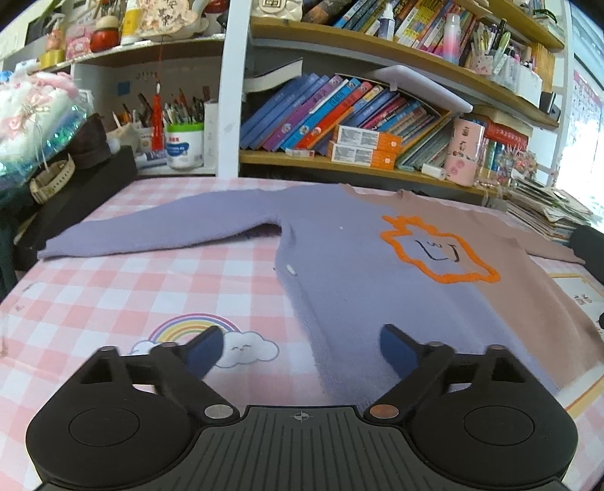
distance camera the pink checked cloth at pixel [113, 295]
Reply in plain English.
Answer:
20.1cm or so.
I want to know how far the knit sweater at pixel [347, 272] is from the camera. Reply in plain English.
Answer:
Estimated at 25.8cm.
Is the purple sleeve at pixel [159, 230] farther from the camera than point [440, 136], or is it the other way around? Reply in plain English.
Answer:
Point [440, 136], by depth.
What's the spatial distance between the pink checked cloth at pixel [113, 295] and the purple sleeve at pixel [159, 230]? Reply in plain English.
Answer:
11.5cm or so.
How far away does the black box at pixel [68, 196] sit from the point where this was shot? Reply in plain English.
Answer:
Around 30.7cm.
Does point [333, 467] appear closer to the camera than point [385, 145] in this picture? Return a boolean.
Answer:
True
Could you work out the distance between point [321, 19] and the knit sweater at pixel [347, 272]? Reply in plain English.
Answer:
Roughly 55.8cm in a straight line.
